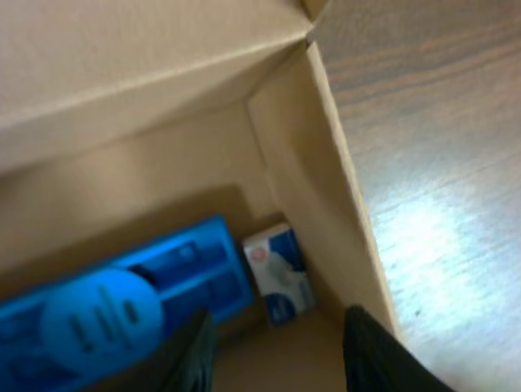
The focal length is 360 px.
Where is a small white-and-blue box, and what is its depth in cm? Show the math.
Pixel: (271, 247)
Edges: (264, 231), (296, 314)
Apparent size = sqrt((296 - 264)^2 + (314 - 231)^2) = 89 px
True size: about 5.4 cm
Distance = focal length * true size / apparent size = 360 * 5.4 / 89 = 21.8 cm
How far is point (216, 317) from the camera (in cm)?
19.0
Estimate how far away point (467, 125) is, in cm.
25.3
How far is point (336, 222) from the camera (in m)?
0.142
